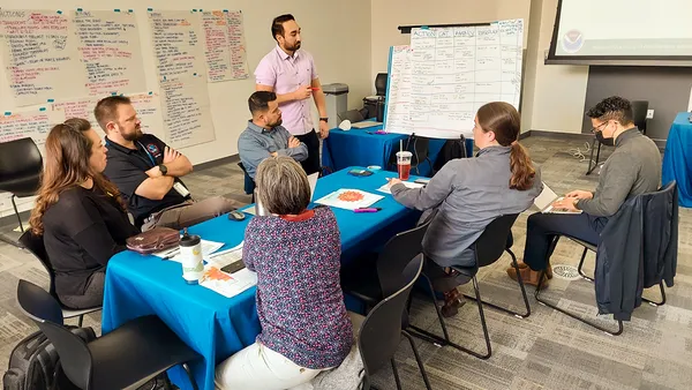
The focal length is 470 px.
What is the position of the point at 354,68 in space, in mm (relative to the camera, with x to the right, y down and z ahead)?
(137, -2006, 7402)

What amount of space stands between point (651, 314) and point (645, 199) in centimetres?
78

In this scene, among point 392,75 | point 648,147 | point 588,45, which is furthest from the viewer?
point 588,45

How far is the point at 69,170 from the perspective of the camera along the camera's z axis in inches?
70.1

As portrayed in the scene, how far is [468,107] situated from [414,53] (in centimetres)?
53

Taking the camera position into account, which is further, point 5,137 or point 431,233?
point 5,137

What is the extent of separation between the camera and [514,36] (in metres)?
2.79

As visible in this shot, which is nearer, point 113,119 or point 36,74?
point 113,119

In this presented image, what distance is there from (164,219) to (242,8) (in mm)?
3790

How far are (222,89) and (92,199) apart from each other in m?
3.89

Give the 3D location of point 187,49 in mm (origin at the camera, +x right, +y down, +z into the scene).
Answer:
(-1695, -1559, 4980)

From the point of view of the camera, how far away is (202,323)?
138 centimetres

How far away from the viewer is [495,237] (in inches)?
79.4

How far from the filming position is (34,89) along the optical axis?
3.87 meters

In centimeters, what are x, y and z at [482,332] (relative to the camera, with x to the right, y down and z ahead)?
(67, 68, 228)

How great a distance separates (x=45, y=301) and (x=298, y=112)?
2.28 metres

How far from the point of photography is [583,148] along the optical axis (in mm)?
6039

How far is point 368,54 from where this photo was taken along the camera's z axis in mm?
7676

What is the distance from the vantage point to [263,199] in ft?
4.50

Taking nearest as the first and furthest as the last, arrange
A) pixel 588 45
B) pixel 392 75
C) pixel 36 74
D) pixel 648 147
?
pixel 648 147, pixel 392 75, pixel 36 74, pixel 588 45

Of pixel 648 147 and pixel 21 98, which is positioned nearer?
pixel 648 147

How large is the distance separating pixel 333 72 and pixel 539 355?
5600 millimetres

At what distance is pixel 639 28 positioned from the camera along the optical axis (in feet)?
17.5
